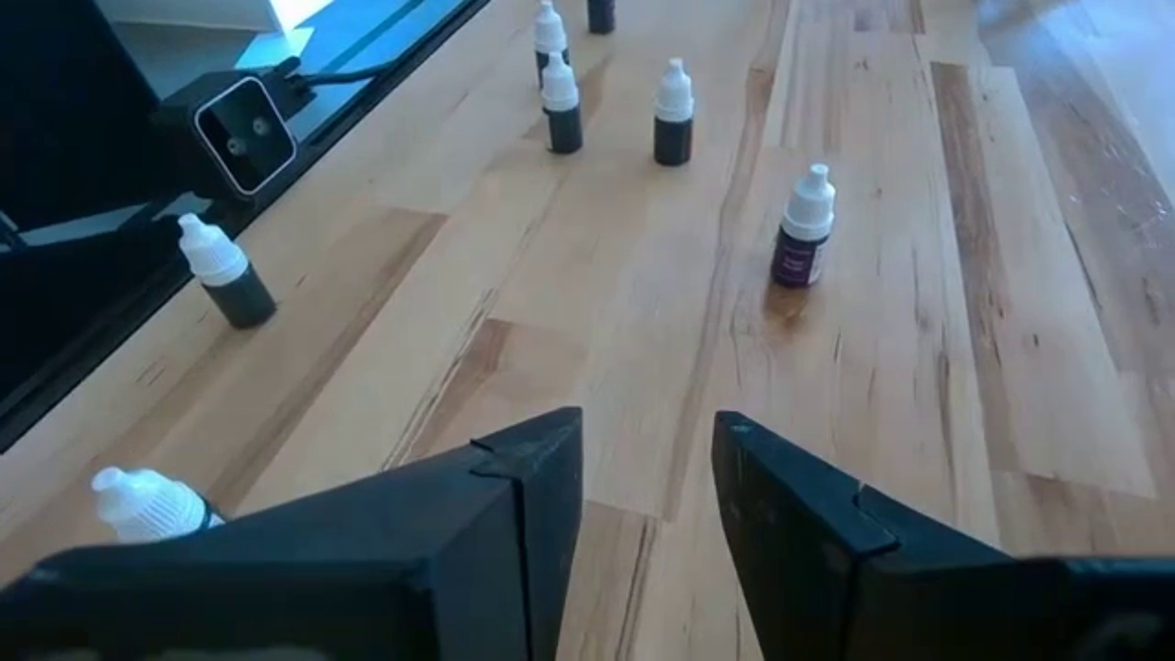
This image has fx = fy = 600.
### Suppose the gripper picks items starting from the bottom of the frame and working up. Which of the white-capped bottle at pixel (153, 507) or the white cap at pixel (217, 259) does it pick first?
The white-capped bottle

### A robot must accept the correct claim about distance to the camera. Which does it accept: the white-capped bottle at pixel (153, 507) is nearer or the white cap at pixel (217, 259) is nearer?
The white-capped bottle is nearer

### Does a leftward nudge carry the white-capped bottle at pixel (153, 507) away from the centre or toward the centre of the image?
Away from the centre

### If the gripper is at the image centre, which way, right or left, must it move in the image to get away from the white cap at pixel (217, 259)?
Right

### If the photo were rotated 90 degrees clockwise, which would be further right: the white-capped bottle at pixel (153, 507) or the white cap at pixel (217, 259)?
The white cap

